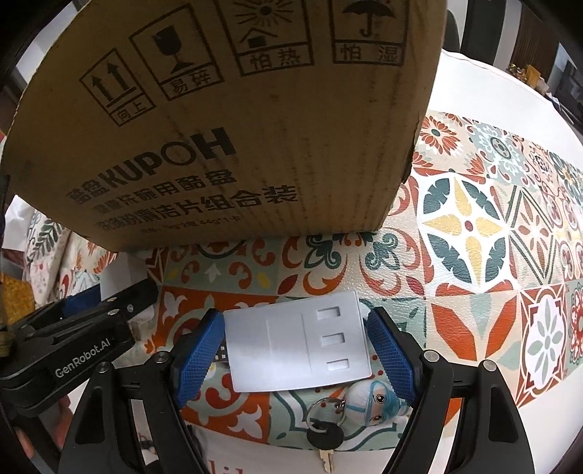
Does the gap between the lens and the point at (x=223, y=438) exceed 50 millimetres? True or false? true
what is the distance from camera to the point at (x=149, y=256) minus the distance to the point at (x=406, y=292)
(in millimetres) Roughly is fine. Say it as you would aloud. thirty-nine millimetres
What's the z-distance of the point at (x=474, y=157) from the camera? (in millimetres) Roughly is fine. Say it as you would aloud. one hundred forty-five millimetres
